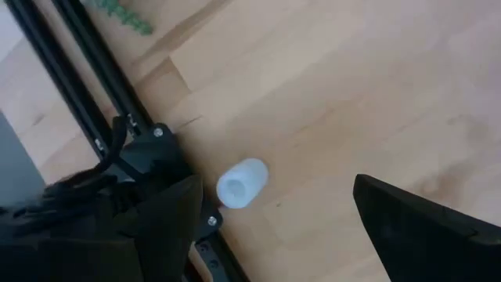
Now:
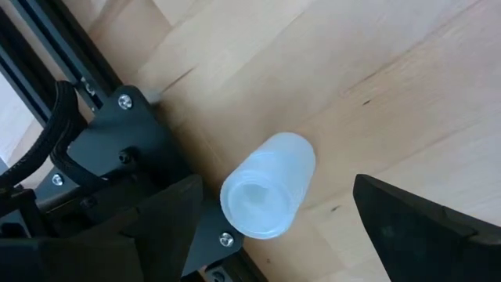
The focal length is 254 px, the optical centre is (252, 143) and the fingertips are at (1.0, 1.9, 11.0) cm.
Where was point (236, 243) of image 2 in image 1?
[217, 223]
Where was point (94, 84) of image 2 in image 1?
[136, 120]
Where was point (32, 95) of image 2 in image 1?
[85, 121]
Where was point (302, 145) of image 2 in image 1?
[261, 165]
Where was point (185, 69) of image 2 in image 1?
[195, 116]
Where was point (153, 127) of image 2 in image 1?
[173, 149]
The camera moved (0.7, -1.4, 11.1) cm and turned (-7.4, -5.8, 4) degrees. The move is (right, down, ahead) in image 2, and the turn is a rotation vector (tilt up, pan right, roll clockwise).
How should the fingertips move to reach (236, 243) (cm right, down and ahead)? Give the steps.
In image 1: (217, 223)
Lens distortion: small
Without the rotation = (217, 223) rotated by (7.4, 5.8, -4) degrees = (248, 189)
Parallax in y = 189 − 243 = -54 px
Pixels from centre = 189 − 143 = 46 px
Depth = (focal length × move down − pixels from centre × move ahead) ÷ parallax = (254 × (-1.4) − 46 × 11.1) ÷ (-54) = (-355.6 − 510.6) ÷ (-54) = -866.2 ÷ (-54) = 16.0 cm
Right of the camera = (x − centre x) × depth ÷ focal length = (236 − 252) × 16.0 ÷ 254 = -1.0 cm
Down from the camera = (y − centre y) × depth ÷ focal length = (243 − 143) × 16.0 ÷ 254 = 6.3 cm
Offset = (right, down, depth) − fingertips = (-1.0, 6.3, 16.0) − (1.0, 1.9, 11.0) = (-2.0, 4.4, 5.0) cm
Between the fingers? no
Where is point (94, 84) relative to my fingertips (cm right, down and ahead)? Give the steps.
In image 1: (136, 120)
Lens distortion: small
Without the rotation = (136, 120) rotated by (7.4, 5.8, -4) degrees = (162, 95)
Parallax in x = 162 − 94 = 68 px
Pixels from centre = 162 − 252 = -90 px
Depth = (focal length × move right − pixels from centre × move ahead) ÷ parallax = (254 × 0.7 − (-90) × 11.1) ÷ 68 = (177.8 − (-999)) ÷ 68 = 1176.8 ÷ 68 = 17.3 cm
Right of the camera ≈ -10.9 cm
Down from the camera ≈ -4.1 cm
Offset = (right, down, depth) − fingertips = (-10.9, -4.1, 17.3) − (1.0, 1.9, 11.0) = (-11.9, -6.0, 6.3) cm
Between the fingers? no
